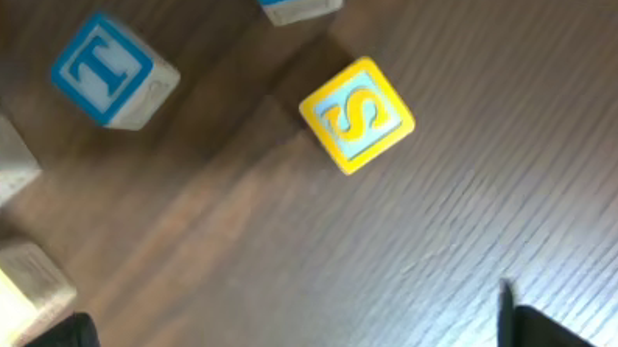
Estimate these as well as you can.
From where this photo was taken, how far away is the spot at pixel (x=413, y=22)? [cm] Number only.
20
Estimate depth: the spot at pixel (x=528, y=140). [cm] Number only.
20
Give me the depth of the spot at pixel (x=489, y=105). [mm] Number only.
201
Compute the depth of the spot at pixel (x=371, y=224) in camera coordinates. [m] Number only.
0.21
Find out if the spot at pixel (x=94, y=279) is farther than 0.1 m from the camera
yes
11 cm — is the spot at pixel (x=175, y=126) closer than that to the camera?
no
